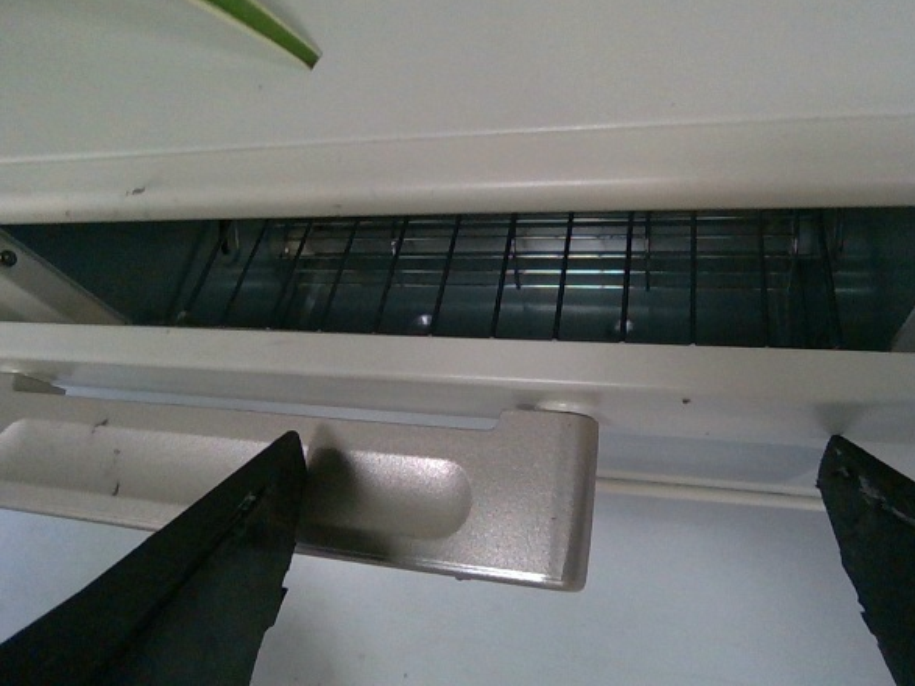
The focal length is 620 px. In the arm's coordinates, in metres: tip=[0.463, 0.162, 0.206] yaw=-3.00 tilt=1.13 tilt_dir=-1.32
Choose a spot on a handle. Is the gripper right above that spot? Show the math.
Handle: at (446, 507)
Going straight down, the gripper lands at: (548, 458)
Offset right in the image ≈ -0.014 m
Offset up in the image ≈ -0.008 m
Image right, in the arm's axes = (cos(yaw), sin(yaw)) = (cos(-3.00), sin(-3.00)) = (-0.990, -0.141)
Image up, in the arm's axes = (-sin(yaw), cos(yaw)) = (0.141, -0.990)
Move = offset right · image right + offset up · image up = -0.014 · (-0.990, -0.141) + (-0.008) · (0.141, -0.990) = (0.013, 0.010) m
Goal = tip + move = (0.463, 0.162) + (0.013, 0.010) = (0.476, 0.172) m
Length of the move = √(0.013² + 0.010²) = 0.016 m
Lined up (within 0.02 m)? 0.016 < 0.02, so yes
